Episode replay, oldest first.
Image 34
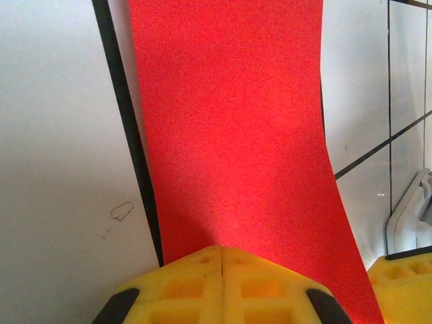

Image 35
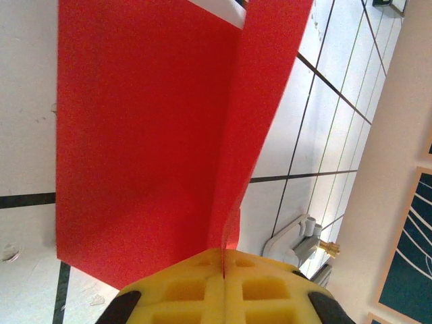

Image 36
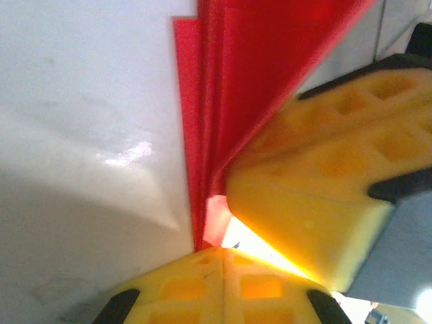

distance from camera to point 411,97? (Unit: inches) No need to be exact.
3 in
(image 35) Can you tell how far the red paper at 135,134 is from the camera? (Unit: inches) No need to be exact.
4 in
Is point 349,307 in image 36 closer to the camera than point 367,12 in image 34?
Nope
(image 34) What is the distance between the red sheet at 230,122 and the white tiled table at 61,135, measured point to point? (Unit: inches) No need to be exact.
2 in
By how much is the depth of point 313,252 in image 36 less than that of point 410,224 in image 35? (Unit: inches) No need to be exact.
20 in
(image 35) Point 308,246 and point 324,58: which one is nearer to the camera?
Point 324,58
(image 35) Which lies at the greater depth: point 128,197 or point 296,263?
Point 296,263
